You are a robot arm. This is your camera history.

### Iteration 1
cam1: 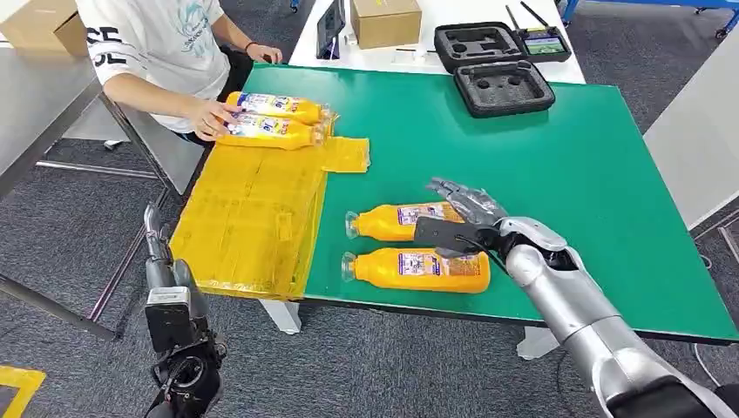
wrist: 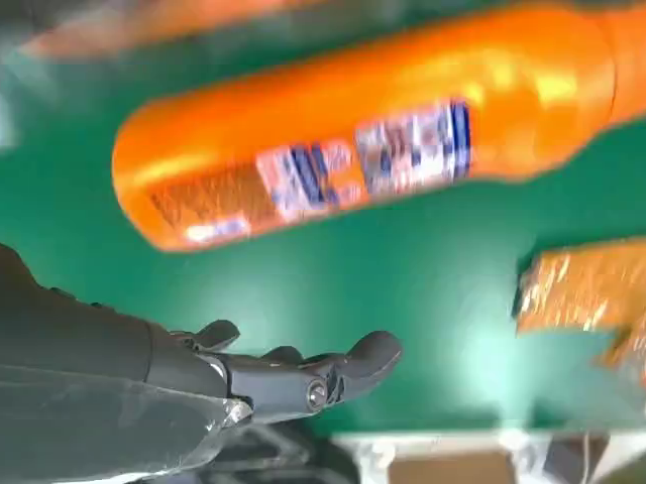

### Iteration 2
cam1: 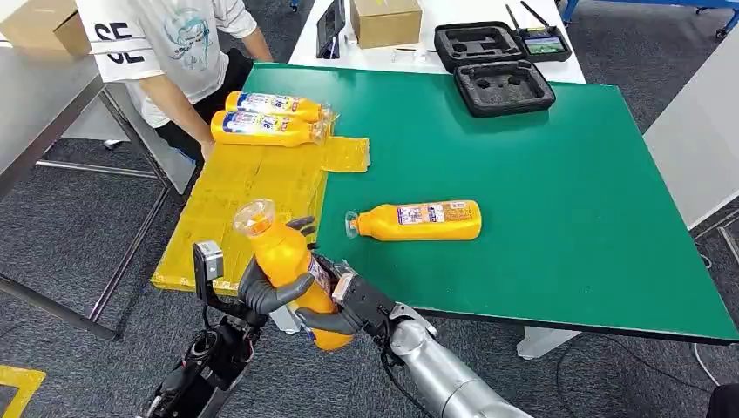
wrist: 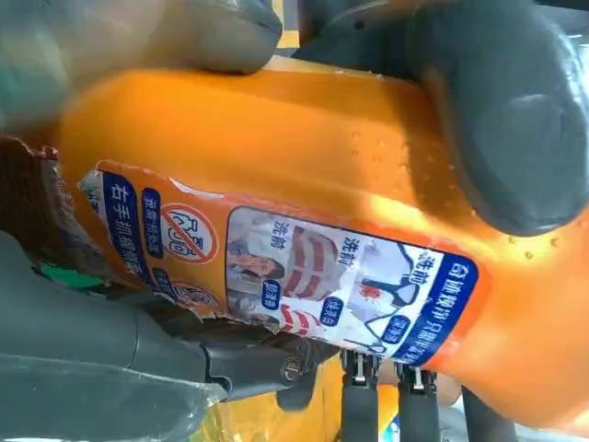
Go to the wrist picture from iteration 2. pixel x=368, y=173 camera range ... 8 cm.
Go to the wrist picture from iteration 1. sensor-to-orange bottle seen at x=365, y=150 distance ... 20 cm.
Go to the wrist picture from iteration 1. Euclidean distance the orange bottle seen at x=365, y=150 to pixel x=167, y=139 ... 9 cm.
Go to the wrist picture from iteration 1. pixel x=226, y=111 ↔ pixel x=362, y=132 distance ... 6 cm.
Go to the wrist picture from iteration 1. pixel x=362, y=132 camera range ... 20 cm.
